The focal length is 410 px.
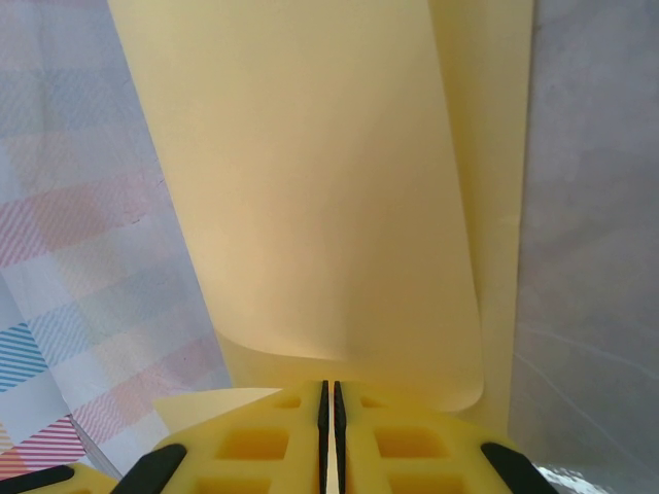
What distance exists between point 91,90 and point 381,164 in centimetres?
12.4

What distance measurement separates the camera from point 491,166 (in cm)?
6.1

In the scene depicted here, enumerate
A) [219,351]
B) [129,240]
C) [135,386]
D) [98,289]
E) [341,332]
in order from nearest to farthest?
1. [341,332]
2. [219,351]
3. [129,240]
4. [98,289]
5. [135,386]

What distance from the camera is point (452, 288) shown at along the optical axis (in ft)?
0.248

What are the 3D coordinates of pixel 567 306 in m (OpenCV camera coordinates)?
(0.037, 0.009, 0.062)

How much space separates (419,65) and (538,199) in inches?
1.11

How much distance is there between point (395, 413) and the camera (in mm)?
72

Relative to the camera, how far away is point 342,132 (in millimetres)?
78

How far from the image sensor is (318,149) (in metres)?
0.083

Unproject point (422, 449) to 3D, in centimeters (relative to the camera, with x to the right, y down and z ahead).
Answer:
(1.7, 3.5, 7.0)

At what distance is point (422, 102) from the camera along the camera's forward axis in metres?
0.067

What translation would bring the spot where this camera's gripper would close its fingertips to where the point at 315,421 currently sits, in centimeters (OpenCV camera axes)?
(-0.3, -0.5, -2.3)

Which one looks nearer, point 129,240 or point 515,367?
point 515,367

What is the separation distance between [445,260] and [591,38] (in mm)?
39

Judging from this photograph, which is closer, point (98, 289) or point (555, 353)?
point (555, 353)

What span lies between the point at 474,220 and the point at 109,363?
306mm

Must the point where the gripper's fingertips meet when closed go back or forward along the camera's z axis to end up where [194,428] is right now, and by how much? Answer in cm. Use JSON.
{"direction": "back", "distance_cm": 2.5}

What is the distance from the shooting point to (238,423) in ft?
0.228

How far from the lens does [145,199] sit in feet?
0.484

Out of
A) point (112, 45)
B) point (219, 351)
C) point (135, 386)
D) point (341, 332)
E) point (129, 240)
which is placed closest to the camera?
point (341, 332)

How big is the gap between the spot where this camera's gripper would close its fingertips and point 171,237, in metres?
0.086

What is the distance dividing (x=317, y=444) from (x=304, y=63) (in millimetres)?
68

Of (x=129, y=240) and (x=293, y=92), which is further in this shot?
(x=129, y=240)

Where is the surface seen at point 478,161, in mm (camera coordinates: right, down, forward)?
(24, -14, 62)

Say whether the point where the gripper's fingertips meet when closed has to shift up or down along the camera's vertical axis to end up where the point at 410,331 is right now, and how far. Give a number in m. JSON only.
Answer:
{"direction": "up", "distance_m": 0.017}

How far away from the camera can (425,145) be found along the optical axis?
2.73 inches
